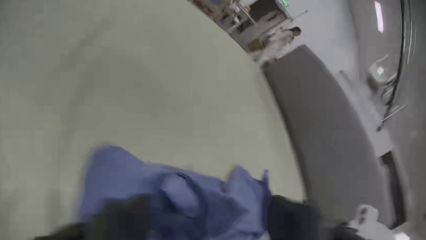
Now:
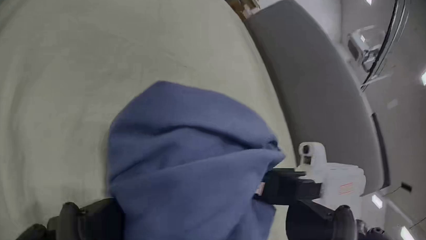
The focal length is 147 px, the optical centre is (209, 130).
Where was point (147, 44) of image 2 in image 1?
[181, 127]
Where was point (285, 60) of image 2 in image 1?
[297, 112]
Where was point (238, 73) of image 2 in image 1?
[246, 134]
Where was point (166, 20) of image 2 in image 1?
[192, 104]
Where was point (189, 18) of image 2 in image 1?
[209, 96]
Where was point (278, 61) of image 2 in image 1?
[291, 112]
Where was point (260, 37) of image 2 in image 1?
[276, 89]
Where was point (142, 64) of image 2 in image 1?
[179, 141]
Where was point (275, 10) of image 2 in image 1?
[289, 62]
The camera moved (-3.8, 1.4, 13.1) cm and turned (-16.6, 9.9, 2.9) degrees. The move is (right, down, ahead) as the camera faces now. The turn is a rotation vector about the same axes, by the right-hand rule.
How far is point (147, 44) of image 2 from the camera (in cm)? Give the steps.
In image 1: (181, 127)
Lens distortion: too large to triangulate
Depth by eye ≈ 14.7 cm
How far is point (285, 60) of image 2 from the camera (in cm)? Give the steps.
In image 1: (297, 112)
Lens distortion: too large to triangulate
Depth by eye ≈ 77.5 cm
